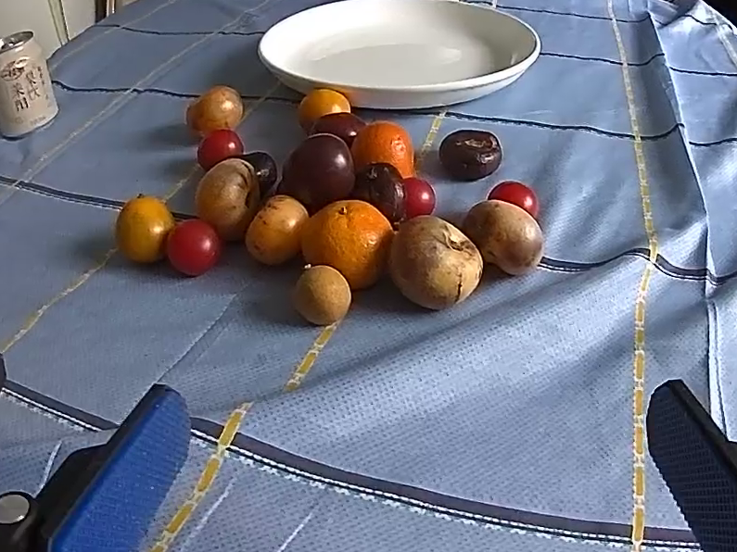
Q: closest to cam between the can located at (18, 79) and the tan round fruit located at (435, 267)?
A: the tan round fruit
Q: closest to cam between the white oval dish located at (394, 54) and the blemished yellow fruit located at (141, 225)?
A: the blemished yellow fruit
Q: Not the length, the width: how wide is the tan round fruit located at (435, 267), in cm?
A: roughly 4.7 centimetres
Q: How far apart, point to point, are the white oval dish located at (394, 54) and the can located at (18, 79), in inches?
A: roughly 14.6 inches
